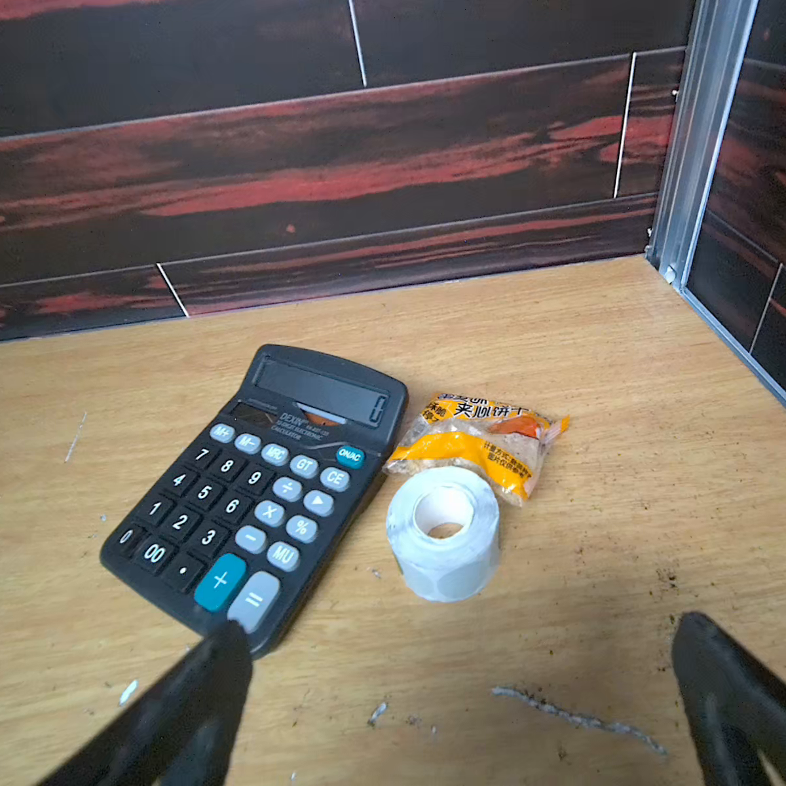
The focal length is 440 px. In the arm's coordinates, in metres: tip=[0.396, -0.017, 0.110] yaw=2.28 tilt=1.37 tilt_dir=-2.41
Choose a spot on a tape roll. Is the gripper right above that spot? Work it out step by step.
Tape roll: pixel (441, 511)
Where the gripper would land: (479, 776)
Error right in the image ≈ -0.011 m
Error up in the image ≈ 0.085 m
Image right, in the arm's axes = (cos(yaw), sin(yaw)) = (cos(2.28), sin(2.28)) = (-0.651, 0.759)
Image up, in the arm's axes = (-sin(yaw), cos(yaw)) = (-0.759, -0.651)
Move = error right * image right + error up * image up = -0.011 * (-0.651, 0.759) + 0.085 * (-0.759, -0.651) = (-0.057, -0.064) m
New position = tip + move = (0.396, -0.017) + (-0.057, -0.064) = (0.339, -0.081) m
Distance to move = sqrt((-0.057)^2 + (-0.064)^2) = 0.086 m
Lined up (within 0.02 m)? 0.086 >= 0.02, so no
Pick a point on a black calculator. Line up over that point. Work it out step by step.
Black calculator: pixel (223, 547)
Where the gripper would land: (479, 776)
Error right in the image ≈ -0.120 m
Error up in the image ≈ 0.082 m
Image right, in the arm's axes = (cos(yaw), sin(yaw)) = (cos(2.28), sin(2.28)) = (-0.651, 0.759)
Image up, in the arm's axes = (-sin(yaw), cos(yaw)) = (-0.759, -0.651)
Move = error right * image right + error up * image up = -0.120 * (-0.651, 0.759) + 0.082 * (-0.759, -0.651) = (0.016, -0.144) m
New position = tip + move = (0.396, -0.017) + (0.016, -0.144) = (0.412, -0.161) m
Distance to move = sqrt(0.016^2 + (-0.144)^2) = 0.145 m
Already lined up (within 0.02 m)? 0.145 >= 0.02, so no
